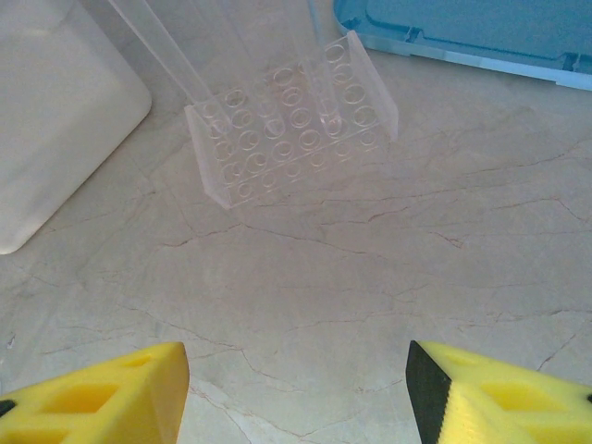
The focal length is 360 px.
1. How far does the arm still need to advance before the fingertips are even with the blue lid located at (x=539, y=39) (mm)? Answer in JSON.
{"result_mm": 209}
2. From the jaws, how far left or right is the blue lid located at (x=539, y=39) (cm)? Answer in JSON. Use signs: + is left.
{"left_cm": -16.7}
